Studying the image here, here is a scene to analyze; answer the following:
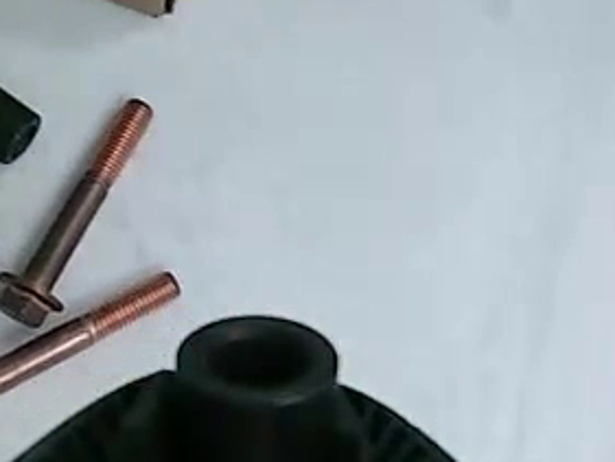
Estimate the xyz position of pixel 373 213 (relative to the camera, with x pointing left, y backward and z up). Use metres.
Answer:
(-0.021, -0.311, 0.005)

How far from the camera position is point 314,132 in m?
0.313

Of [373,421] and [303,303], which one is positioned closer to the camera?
[373,421]

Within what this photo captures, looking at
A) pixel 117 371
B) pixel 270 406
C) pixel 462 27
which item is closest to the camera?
pixel 270 406

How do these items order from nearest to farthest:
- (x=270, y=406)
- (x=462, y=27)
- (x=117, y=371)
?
(x=270, y=406)
(x=117, y=371)
(x=462, y=27)

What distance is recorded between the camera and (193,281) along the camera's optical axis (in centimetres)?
29.8

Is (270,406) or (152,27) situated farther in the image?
(152,27)

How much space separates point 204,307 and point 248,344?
0.166m

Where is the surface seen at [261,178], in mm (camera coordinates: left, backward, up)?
(14, -307, 16)

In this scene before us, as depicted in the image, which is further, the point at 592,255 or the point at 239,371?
the point at 592,255

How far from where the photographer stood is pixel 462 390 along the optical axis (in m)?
0.304

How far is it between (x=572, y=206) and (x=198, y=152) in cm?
12.2

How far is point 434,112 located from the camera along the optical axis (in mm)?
321

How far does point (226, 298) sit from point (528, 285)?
0.096m

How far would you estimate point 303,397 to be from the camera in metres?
0.120

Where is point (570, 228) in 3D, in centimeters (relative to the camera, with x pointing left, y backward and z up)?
(-8.4, -32.0, 0.1)

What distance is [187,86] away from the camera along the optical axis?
30.9 centimetres

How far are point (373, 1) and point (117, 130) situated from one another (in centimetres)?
9.5

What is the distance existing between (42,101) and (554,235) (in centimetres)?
16.6

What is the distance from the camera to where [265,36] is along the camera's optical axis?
0.317 m

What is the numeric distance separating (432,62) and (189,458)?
0.732 ft

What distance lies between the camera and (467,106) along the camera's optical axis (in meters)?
0.323

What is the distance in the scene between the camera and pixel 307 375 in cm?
12.5
